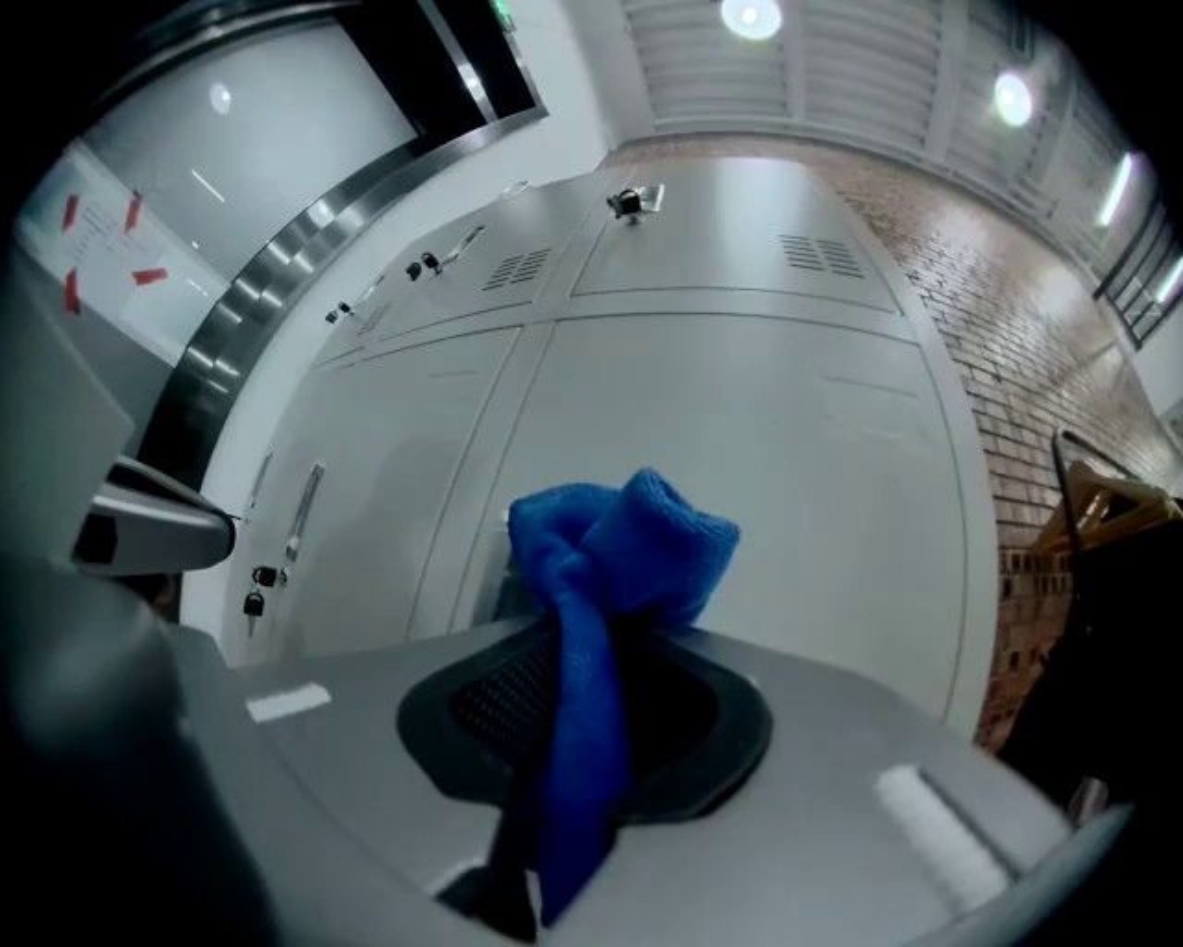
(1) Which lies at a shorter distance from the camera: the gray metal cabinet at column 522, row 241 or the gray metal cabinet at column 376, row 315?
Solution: gray metal cabinet at column 522, row 241
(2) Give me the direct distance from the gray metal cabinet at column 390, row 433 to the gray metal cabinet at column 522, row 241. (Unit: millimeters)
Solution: 287
